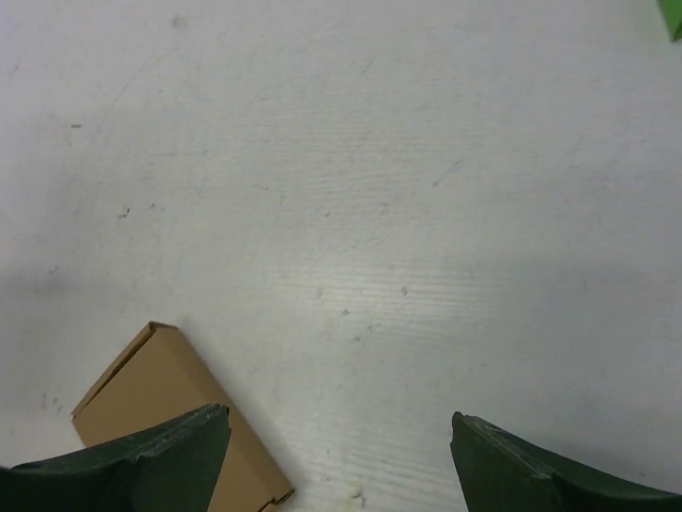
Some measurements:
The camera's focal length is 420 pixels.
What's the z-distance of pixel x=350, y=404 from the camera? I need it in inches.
The depth is 9.3 in.

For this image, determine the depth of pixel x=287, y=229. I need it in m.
Roughly 0.272 m from the viewpoint.

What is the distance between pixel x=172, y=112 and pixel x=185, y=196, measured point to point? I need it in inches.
My estimate is 2.9 in.

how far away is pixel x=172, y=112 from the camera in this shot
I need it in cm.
Around 32.5 cm.

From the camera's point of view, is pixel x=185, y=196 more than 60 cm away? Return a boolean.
False

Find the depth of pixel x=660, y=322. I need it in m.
0.200 m, roughly.

